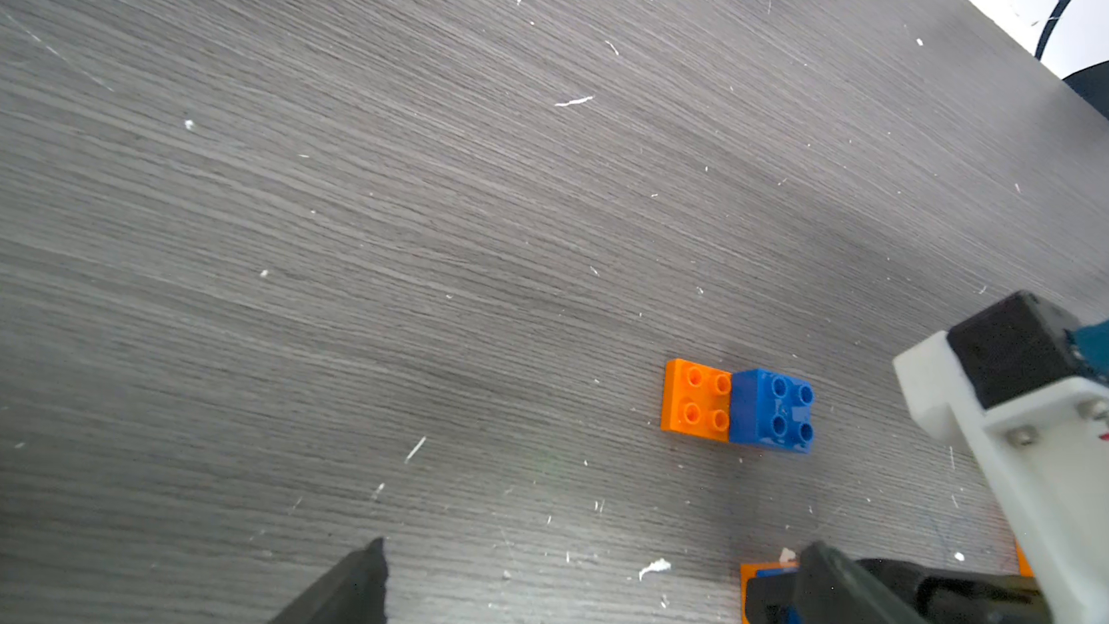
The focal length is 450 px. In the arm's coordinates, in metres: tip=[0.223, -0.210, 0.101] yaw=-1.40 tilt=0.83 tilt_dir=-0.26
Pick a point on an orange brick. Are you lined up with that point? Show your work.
Orange brick: at (695, 393)
Spot straight below the gripper: (484, 524)
Gap right in the picture ≈ 0.095 m
Gap up in the picture ≈ 0.052 m
Picture right, in the arm's axes = (cos(yaw), sin(yaw)) = (cos(-1.40), sin(-1.40)) = (0.170, -0.985)
Picture up, in the arm's axes = (-sin(yaw), cos(yaw)) = (0.985, 0.170)
Move = gap right * picture right + gap up * picture up = 0.095 * (0.170, -0.985) + 0.052 * (0.985, 0.170) = (0.067, -0.085) m
New position = tip + move = (0.223, -0.210) + (0.067, -0.085) = (0.290, -0.295) m
Distance to move = sqrt(0.067^2 + (-0.085)^2) = 0.108 m
Lined up (within 0.02 m)? 0.108 >= 0.02, so no
